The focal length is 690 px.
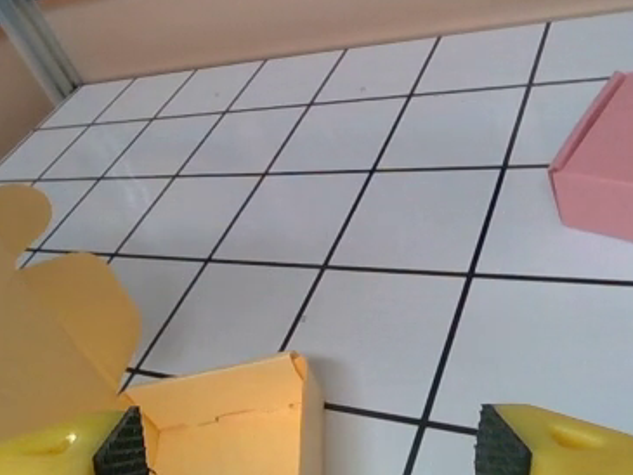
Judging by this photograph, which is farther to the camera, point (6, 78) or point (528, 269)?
point (6, 78)

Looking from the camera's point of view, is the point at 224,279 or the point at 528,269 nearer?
the point at 528,269

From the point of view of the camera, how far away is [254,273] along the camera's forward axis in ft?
1.59

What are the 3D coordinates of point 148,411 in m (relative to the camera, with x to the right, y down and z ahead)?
(-0.095, 0.097, 0.388)

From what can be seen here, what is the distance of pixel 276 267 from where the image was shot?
477 mm

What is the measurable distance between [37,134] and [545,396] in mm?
695

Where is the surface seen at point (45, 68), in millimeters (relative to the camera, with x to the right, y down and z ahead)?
(-372, -232, 914)

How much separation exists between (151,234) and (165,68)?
353 mm

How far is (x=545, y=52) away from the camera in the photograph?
0.56 metres

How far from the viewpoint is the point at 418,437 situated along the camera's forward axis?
345 mm

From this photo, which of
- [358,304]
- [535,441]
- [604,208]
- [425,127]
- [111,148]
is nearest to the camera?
[535,441]

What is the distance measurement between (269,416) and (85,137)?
0.49 m

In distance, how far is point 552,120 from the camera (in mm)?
490

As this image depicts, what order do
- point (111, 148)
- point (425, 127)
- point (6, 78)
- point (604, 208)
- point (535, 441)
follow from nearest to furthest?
point (535, 441) < point (604, 208) < point (425, 127) < point (111, 148) < point (6, 78)

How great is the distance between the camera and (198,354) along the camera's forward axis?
1.450 feet

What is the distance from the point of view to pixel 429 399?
1.177 feet

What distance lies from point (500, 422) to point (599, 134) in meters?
0.35

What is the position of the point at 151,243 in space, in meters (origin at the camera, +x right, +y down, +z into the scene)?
(-0.134, 0.005, 0.555)

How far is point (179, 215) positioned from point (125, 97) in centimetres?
30.4

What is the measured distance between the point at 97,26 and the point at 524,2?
0.54 metres

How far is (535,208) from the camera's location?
432 millimetres

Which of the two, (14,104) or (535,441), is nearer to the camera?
(535,441)

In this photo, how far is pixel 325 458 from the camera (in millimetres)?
355
